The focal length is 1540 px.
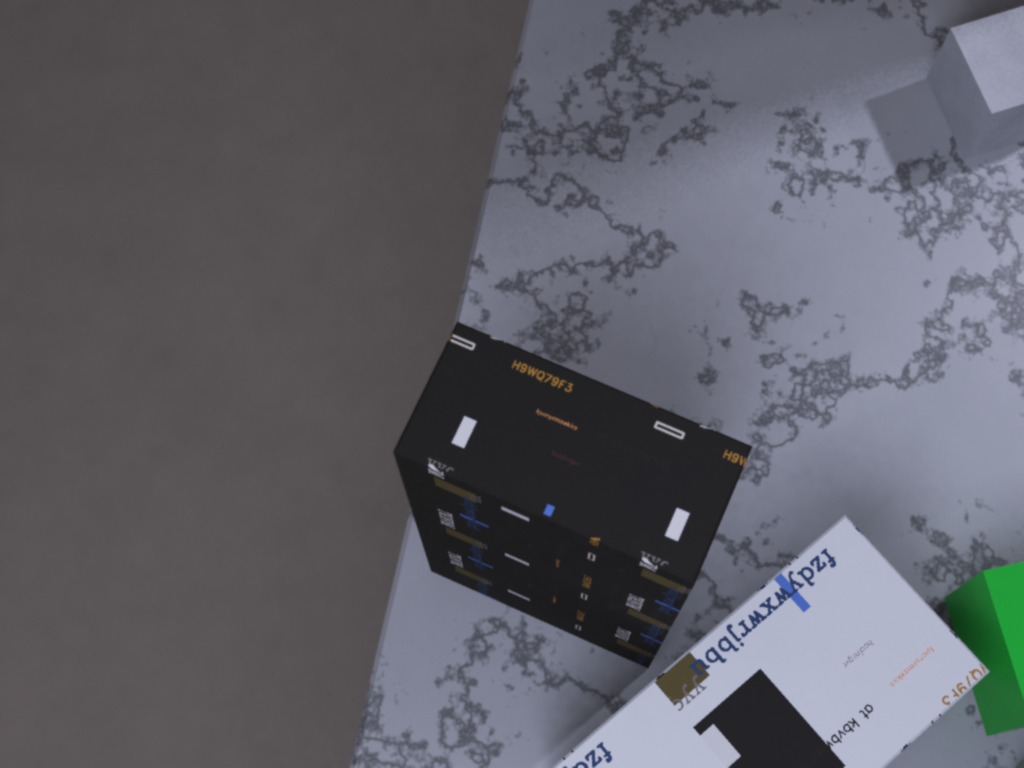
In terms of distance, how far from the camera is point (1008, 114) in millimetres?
582

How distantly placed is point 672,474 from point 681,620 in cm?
16.7

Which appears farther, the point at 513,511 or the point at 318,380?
the point at 318,380

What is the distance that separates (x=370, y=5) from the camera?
142.7 centimetres

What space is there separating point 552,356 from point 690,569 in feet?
0.669

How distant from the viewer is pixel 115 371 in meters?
1.320

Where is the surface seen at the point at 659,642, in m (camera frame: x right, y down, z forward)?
(0.047, 0.083, 0.493)

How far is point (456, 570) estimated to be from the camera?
537 millimetres

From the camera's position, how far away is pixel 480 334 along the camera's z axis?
41.6 cm

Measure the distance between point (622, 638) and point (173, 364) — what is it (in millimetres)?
874

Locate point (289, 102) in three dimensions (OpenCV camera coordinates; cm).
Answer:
(-20.2, -25.5, 139.7)

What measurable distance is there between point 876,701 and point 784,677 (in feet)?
0.095

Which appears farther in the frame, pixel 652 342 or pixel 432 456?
pixel 652 342

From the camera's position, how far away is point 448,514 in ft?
1.482

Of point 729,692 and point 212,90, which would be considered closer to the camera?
point 729,692

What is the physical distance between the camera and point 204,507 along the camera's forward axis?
1.282 meters

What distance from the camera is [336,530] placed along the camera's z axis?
1.275 meters

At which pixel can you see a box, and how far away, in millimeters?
(563, 492), 402 millimeters
